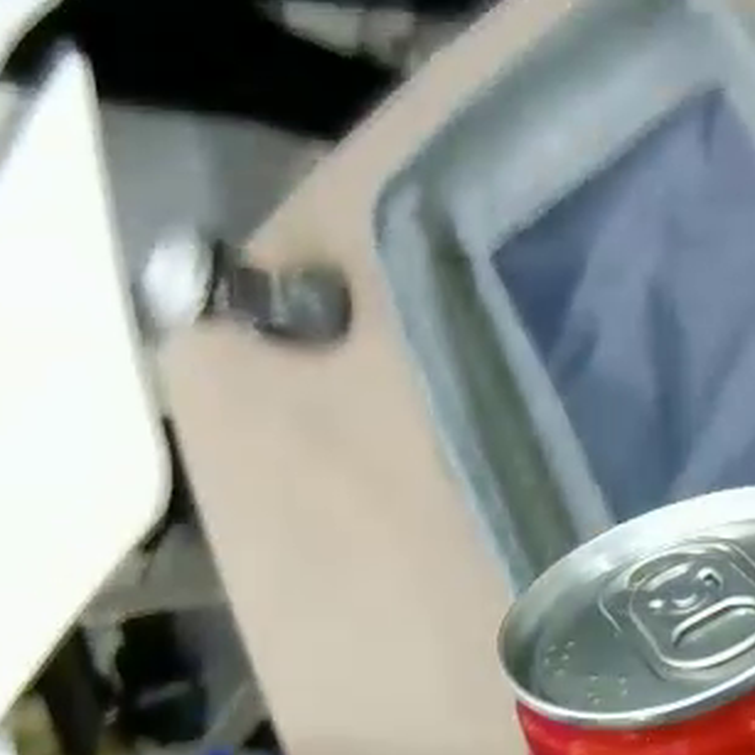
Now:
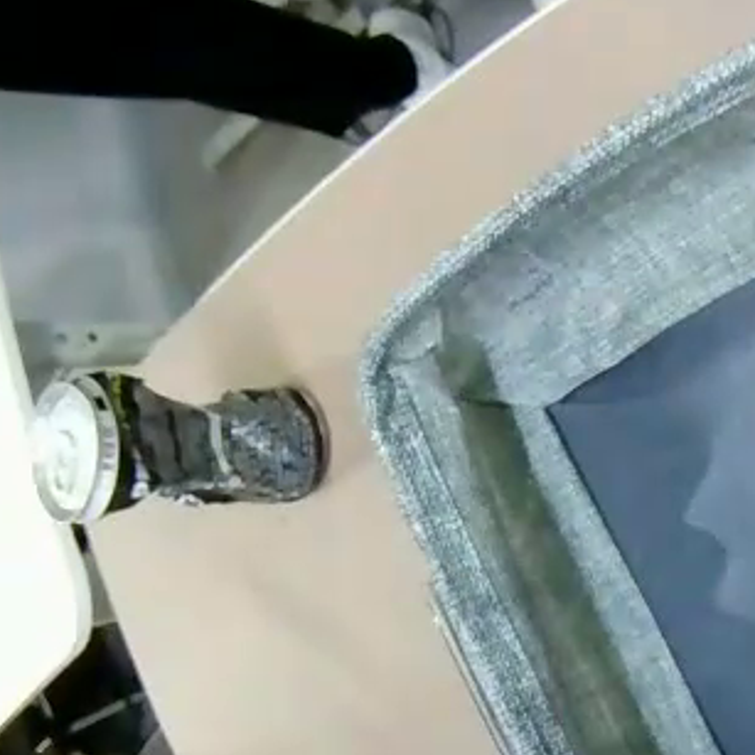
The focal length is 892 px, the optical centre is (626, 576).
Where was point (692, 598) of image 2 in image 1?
[579, 365]
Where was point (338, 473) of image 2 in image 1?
[357, 329]
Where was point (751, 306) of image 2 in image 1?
[616, 174]
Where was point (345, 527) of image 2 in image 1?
[362, 360]
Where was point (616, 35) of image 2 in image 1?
[543, 22]
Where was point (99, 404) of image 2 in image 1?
[201, 248]
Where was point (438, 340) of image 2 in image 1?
[419, 202]
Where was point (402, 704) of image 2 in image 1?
[391, 483]
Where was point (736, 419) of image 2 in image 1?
[606, 244]
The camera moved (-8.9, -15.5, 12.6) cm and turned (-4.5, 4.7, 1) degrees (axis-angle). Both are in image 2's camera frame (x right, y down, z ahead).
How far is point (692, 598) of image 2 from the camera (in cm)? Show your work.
In image 1: (579, 365)
Lens distortion: small
Without the rotation = (579, 365) rotated by (4.5, -4.7, -1) degrees = (499, 289)
Shift in y = 289 - 598 = -309 px
Pixels from centre = 289 - 576 = -287 px
Depth = (focal length * move down - pixels from centre * move ahead) / shift = (892 * (-15.5) - (-287) * 12.6) / (-309) = (-13826 - (-3616.2)) / (-309) = -10209.8 / (-309) = 33.0 cm
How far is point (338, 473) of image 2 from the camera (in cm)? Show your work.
In image 1: (357, 329)
Lens distortion: too large to triangulate
Depth ≈ 39.0 cm
